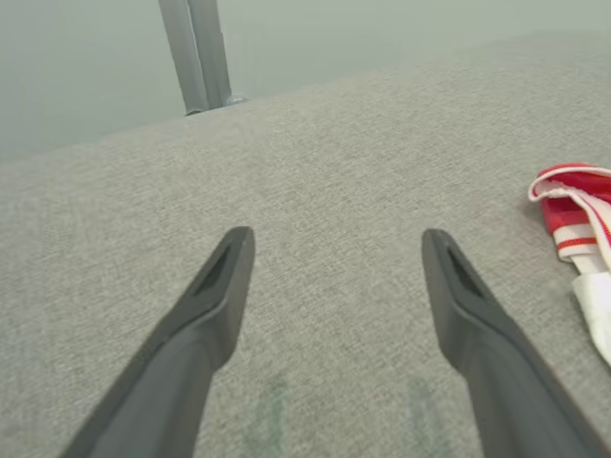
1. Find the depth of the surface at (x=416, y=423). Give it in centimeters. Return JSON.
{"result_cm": 12.9}
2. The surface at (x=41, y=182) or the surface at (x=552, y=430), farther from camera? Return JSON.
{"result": "surface at (x=41, y=182)"}
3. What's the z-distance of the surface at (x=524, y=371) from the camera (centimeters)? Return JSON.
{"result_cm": 6.9}
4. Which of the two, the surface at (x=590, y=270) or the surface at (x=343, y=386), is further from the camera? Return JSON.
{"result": "surface at (x=590, y=270)"}
